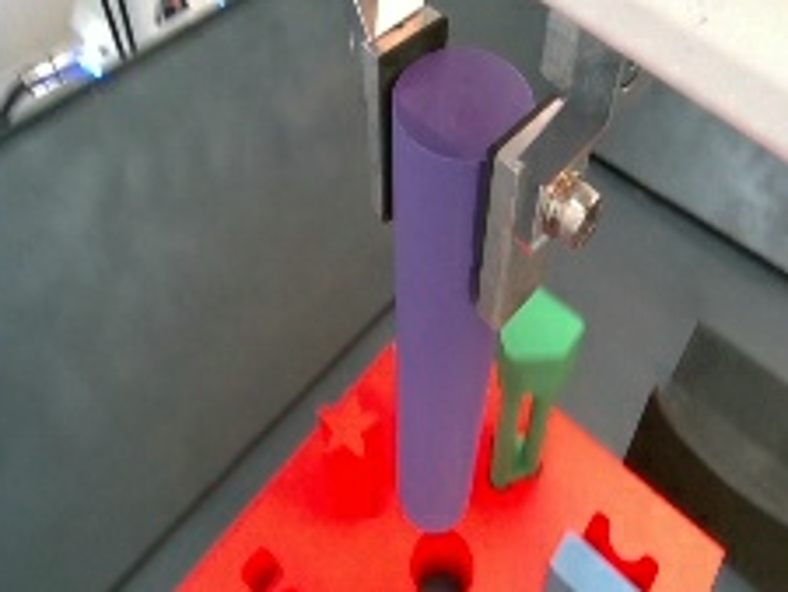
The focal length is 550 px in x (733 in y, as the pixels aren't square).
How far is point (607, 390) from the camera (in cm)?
43.5
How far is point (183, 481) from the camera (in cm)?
38.4
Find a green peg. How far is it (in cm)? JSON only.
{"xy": [541, 345], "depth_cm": 26.4}
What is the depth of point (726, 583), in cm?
36.0
